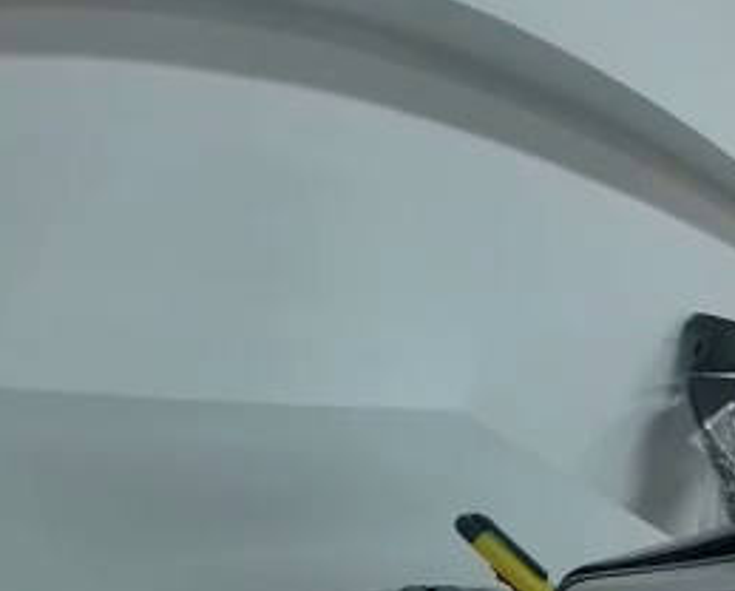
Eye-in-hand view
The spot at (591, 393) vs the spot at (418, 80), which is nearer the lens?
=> the spot at (418, 80)
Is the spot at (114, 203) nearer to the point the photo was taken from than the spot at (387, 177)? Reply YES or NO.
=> YES
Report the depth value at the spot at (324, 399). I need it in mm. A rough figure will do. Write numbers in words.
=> seven hundred sixty-three millimetres
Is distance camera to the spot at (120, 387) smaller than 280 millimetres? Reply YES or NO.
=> NO
